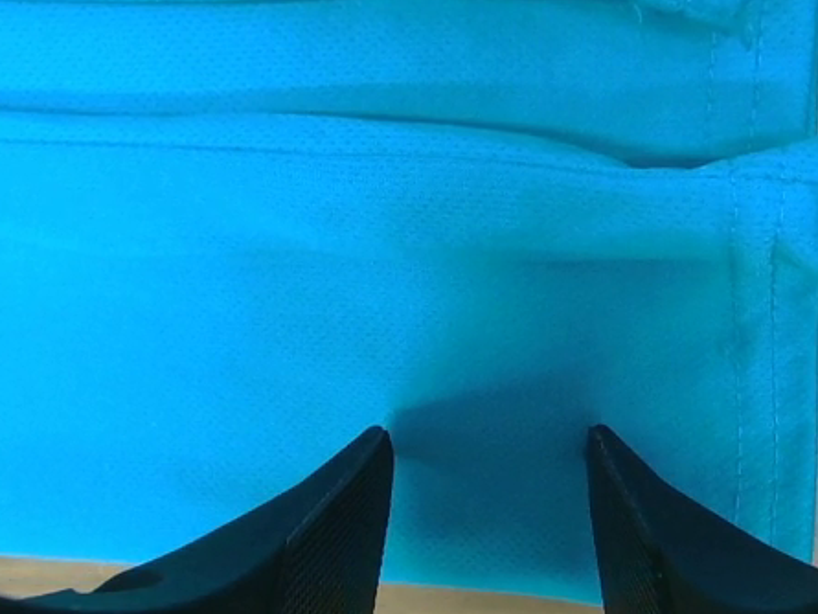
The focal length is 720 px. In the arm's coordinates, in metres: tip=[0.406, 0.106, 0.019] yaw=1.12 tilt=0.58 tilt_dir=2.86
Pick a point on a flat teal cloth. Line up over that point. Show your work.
Flat teal cloth: pixel (383, 236)
Spot straight below the gripper: (487, 438)
Gap right in the image ~ -0.018 m
Gap up in the image ~ 0.042 m
Image right, in the arm's axes = (cos(yaw), sin(yaw)) = (cos(1.12), sin(1.12)) = (0.436, 0.900)
Image up, in the arm's axes = (-sin(yaw), cos(yaw)) = (-0.900, 0.436)
Move = gap right * image right + gap up * image up = -0.018 * (0.436, 0.900) + 0.042 * (-0.900, 0.436) = (-0.046, 0.002) m
New position = tip + move = (0.406, 0.106) + (-0.046, 0.002) = (0.360, 0.108) m
Distance to move = sqrt((-0.046)**2 + 0.002**2) = 0.046 m
Already lined up (within 0.02 m)? 0.046 >= 0.02, so no
